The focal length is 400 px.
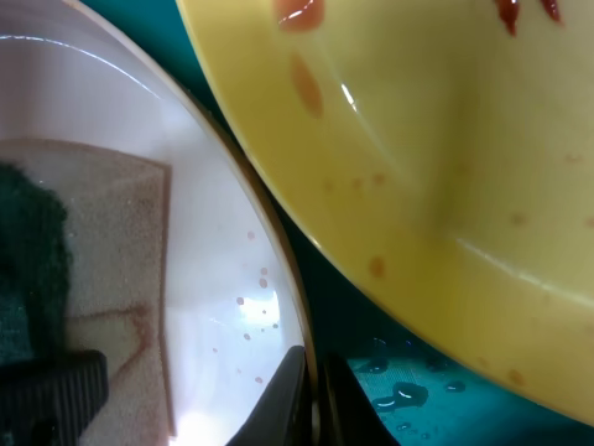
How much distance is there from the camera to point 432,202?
0.268 ft

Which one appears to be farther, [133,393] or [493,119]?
[133,393]

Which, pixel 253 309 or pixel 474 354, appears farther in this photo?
pixel 253 309

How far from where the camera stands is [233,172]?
0.095 meters

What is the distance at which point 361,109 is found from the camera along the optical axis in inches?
3.19

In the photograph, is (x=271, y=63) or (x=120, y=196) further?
(x=120, y=196)

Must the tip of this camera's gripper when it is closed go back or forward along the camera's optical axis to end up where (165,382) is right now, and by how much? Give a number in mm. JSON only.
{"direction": "forward", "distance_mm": 28}

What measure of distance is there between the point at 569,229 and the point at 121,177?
0.331 ft

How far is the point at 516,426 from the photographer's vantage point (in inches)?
3.70

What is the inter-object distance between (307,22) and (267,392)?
0.227 ft

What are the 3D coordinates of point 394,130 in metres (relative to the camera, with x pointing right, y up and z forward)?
(0.020, 0.019, 0.080)

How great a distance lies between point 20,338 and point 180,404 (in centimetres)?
5.0

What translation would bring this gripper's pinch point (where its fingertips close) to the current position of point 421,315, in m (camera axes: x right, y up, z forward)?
(0.020, 0.017, -0.020)

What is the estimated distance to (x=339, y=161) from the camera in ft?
0.263

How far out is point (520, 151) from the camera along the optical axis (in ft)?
0.243

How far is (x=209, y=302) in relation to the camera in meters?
0.110

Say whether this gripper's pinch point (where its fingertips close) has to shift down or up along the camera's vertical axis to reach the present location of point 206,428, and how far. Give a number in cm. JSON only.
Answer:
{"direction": "down", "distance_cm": 2.8}

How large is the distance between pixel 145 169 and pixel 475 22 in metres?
0.081

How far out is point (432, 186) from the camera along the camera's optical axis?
0.081 meters

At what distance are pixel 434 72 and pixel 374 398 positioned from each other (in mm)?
82

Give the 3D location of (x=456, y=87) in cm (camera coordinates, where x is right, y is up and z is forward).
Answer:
(3.0, 2.6, 7.4)

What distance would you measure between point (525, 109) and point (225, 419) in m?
0.111

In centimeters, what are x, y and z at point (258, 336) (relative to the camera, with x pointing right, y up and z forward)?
(-1.0, -3.0, 10.7)

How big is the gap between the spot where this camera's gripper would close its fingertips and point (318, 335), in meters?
0.012

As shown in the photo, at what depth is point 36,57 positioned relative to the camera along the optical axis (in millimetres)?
109
